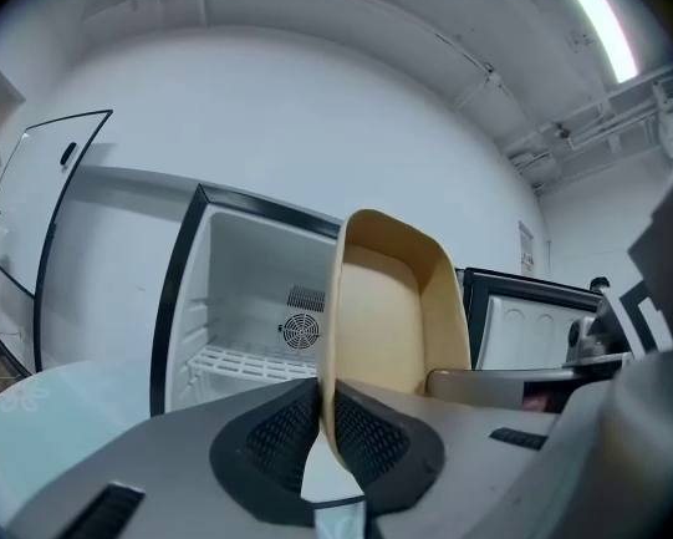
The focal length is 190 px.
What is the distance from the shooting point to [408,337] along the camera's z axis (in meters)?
0.15

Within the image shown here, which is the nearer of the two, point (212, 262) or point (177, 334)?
point (177, 334)

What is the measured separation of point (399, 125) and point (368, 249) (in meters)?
1.25

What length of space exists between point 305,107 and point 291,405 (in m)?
1.17

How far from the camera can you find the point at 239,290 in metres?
0.37

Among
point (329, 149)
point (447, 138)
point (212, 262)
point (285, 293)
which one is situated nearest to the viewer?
point (212, 262)

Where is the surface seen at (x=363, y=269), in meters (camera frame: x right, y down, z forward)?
(0.023, 0.000, 0.155)

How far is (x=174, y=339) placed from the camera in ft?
0.51

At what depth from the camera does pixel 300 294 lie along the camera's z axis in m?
0.42

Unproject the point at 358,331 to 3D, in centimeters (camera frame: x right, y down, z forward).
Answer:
(1.7, 4.7, 13.6)

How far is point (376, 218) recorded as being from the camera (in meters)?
0.15

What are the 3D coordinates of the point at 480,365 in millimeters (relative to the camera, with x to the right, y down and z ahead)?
(213, 136, 219)

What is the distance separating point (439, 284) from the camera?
15.8 centimetres

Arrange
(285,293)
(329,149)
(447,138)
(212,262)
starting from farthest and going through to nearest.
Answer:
1. (447,138)
2. (329,149)
3. (285,293)
4. (212,262)

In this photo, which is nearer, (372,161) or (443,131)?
(372,161)

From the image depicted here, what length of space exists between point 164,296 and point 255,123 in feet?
2.99

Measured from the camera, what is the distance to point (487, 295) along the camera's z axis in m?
0.24

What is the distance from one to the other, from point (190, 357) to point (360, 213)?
0.28m

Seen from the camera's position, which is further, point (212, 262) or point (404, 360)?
point (212, 262)

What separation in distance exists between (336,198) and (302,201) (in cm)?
14.2

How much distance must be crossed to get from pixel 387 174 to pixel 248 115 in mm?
729

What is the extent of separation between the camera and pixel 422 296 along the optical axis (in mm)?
166

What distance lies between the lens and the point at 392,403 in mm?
69
